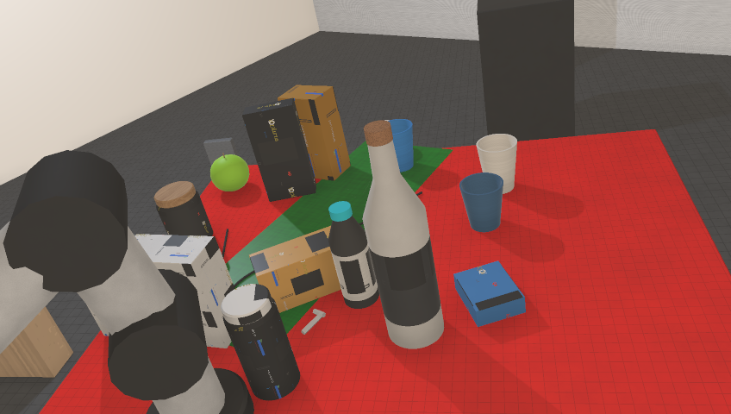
The cup at (483, 204) is at a depth of 93 centimetres.
Seen from the camera, the bottle at (352, 258) lies at a depth of 82 centimetres.
The estimated depth of the box at (489, 293) from the camera is 80 centimetres.
Between the spot at pixel (503, 124) and the hex key at (314, 321), the one that lies farther from the camera is the spot at pixel (503, 124).
The photo places the spot at pixel (447, 282) at a depth of 88 centimetres.
